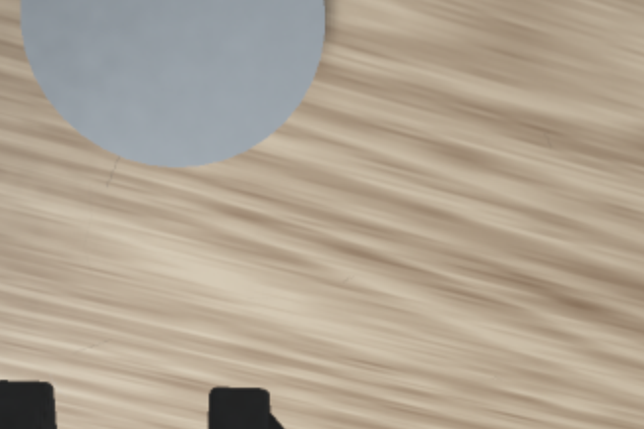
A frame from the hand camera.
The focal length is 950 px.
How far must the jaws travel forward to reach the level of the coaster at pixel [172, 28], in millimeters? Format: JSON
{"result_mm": 178}

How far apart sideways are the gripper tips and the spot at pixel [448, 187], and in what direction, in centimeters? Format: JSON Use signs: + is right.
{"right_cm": 7.8}

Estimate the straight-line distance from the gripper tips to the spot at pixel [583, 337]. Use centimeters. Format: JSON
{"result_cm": 25.4}

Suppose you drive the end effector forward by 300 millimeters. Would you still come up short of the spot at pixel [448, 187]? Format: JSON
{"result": false}

